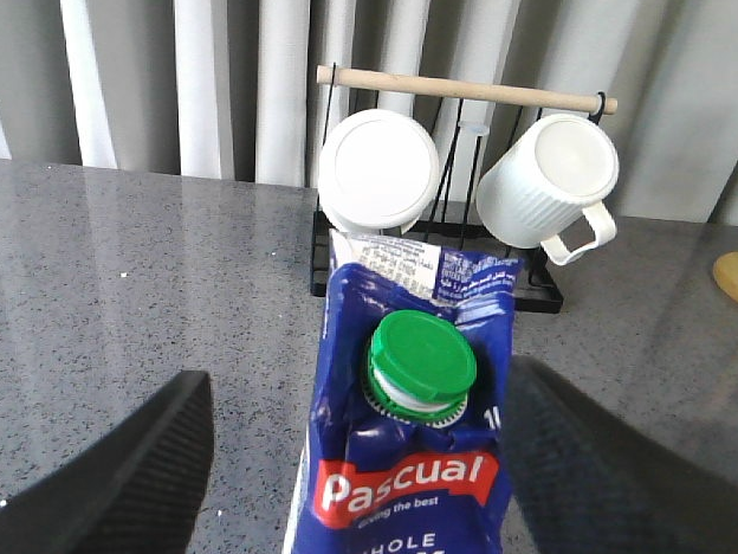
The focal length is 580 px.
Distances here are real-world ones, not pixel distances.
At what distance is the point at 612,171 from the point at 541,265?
144mm

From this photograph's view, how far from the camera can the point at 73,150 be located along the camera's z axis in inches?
26.12

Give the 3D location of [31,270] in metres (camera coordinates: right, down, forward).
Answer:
(-0.275, -0.006, 0.479)

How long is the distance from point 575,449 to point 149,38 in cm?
61.0

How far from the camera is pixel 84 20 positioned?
543 millimetres

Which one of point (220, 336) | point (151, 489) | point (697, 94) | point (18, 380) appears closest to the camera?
point (151, 489)

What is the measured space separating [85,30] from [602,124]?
54.6 centimetres

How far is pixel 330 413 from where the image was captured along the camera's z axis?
0.488 feet

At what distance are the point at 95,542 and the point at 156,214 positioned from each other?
54.1 centimetres

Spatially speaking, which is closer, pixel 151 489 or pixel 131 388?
pixel 151 489

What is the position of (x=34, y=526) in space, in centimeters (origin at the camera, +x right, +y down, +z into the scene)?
(-3.7, 2.7, 6.5)

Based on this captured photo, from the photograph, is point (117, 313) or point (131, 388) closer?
point (131, 388)

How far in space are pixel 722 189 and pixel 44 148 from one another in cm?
76.1

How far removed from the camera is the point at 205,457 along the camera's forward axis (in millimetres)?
105

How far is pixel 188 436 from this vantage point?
9.5cm

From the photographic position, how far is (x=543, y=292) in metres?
0.52

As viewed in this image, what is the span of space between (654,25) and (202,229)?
0.50m

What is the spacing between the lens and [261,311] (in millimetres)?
467

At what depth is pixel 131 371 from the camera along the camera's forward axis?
1.314 feet

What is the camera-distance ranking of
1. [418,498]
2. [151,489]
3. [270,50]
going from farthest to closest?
[270,50] → [418,498] → [151,489]

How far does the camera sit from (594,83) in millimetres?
579

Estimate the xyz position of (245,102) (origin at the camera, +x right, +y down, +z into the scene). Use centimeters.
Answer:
(-13.2, -18.7, 61.5)
